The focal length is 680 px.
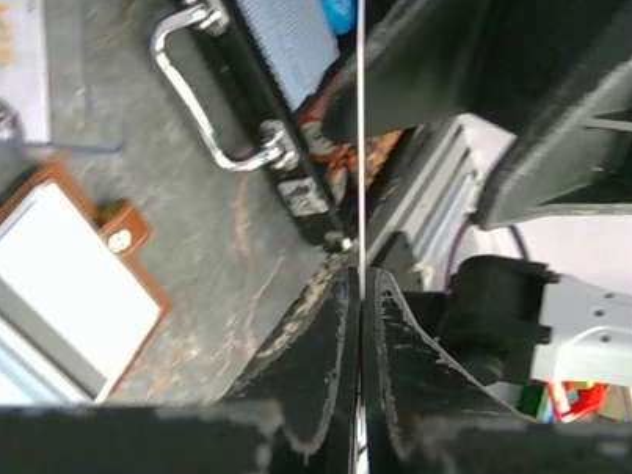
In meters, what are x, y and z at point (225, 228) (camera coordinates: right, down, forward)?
(-0.055, -0.006, 0.427)

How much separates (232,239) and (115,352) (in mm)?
114

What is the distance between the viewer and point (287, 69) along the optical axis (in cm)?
43.7

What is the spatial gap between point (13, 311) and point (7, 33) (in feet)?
0.406

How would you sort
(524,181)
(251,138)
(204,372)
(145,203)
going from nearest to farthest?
(524,181) → (145,203) → (204,372) → (251,138)

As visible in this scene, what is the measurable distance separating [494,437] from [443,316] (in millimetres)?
460

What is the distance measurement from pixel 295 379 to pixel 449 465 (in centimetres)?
5.6

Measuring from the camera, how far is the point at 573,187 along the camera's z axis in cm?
17.1

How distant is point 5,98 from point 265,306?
0.210 metres

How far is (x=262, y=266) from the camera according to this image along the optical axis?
457 millimetres

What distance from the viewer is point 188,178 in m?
0.403

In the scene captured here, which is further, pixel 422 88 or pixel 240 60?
pixel 240 60

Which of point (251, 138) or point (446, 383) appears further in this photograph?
point (251, 138)

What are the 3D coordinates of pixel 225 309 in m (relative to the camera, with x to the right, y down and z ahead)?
(-0.055, 0.044, 0.424)

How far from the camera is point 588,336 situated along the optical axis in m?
0.431

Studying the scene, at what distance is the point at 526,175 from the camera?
145mm

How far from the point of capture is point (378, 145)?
0.513 m

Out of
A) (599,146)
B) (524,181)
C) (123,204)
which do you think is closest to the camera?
(524,181)

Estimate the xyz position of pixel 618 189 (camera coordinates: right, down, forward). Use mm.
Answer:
(84, -13, 181)

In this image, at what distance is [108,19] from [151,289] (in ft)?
0.471

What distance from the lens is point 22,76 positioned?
1.043 ft

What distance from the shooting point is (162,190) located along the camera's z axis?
38.6cm

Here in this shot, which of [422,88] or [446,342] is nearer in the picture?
[422,88]
